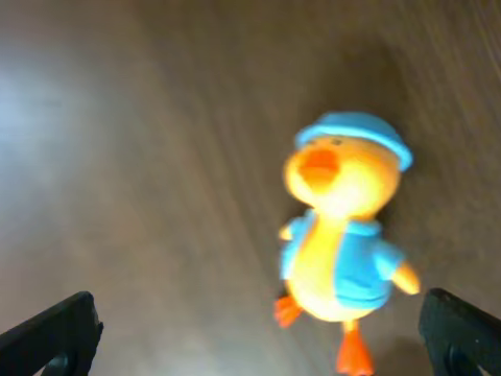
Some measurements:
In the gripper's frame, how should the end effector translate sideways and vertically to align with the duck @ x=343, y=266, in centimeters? In the gripper's frame, pointing the fingers straight at the duck @ x=343, y=266 calls for a shift of 3.6 centimetres right and 2.5 centimetres down.
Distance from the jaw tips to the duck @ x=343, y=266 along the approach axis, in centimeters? Measured along the approach axis, the fingertips are short of the duck @ x=343, y=266 by 4.9 centimetres.
